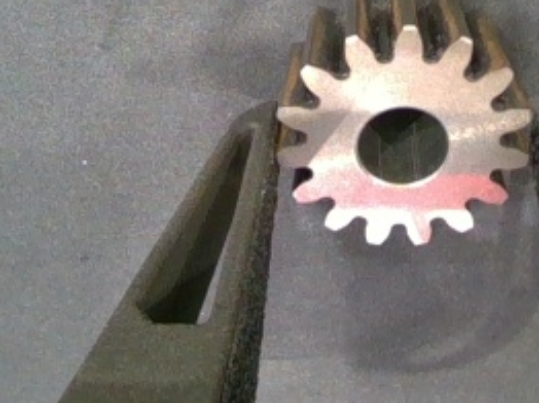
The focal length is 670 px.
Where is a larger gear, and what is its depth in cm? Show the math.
Position in the image: (406, 165)
Opposite edges: (278, 111), (529, 111)
Size in the image = 529 - 278 = 251 px
Physical size: about 4.1 cm
Depth = focal length * physical size / size in the image = 670 * 4.1 / 251 = 10.9 cm
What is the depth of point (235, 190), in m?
0.104
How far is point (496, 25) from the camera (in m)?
0.124
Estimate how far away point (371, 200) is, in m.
0.117
